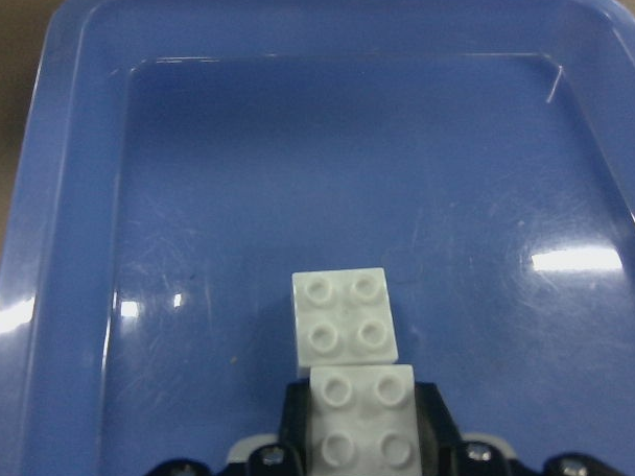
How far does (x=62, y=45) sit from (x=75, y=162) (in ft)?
0.172

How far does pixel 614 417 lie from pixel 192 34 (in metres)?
0.234

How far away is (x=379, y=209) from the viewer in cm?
20.0

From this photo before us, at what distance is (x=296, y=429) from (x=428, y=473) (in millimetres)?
41

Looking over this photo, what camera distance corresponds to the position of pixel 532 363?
6.84 inches

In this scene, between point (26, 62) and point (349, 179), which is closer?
point (349, 179)

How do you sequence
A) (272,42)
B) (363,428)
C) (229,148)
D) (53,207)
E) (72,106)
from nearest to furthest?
(363,428) → (53,207) → (72,106) → (229,148) → (272,42)

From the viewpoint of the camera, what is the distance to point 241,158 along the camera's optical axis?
0.682 feet

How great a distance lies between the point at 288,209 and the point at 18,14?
0.175 metres

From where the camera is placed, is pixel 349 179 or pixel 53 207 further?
pixel 349 179

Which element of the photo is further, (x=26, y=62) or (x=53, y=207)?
(x=26, y=62)

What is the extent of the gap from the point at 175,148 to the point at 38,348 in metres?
0.099

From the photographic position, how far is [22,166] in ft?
0.541

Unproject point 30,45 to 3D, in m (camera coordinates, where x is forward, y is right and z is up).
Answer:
(0.232, -0.136, 0.092)

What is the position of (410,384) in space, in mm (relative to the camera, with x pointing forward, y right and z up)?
(145, 28, -44)

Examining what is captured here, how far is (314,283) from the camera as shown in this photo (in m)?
0.160

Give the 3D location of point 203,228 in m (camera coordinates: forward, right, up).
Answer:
(0.191, -0.045, 0.004)

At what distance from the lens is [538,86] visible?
0.241 meters

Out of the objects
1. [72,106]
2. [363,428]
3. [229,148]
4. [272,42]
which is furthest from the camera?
[272,42]

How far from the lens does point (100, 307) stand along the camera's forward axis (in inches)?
6.77

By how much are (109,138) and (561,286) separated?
0.635 ft

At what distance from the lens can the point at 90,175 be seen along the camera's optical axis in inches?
7.30

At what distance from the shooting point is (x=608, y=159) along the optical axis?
0.721 feet
